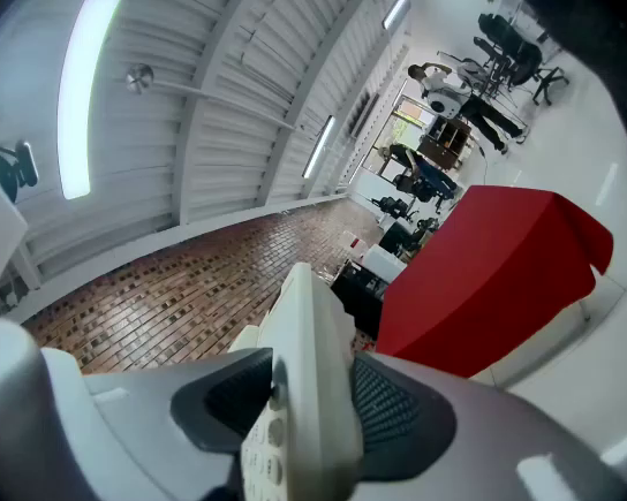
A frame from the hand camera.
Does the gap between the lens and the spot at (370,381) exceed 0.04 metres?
Yes
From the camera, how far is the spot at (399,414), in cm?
4.7 centimetres
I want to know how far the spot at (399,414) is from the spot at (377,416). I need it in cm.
1.6 centimetres
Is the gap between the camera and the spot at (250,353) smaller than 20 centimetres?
Yes
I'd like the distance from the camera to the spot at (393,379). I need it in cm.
5.8 centimetres
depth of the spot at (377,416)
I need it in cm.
5.6 centimetres
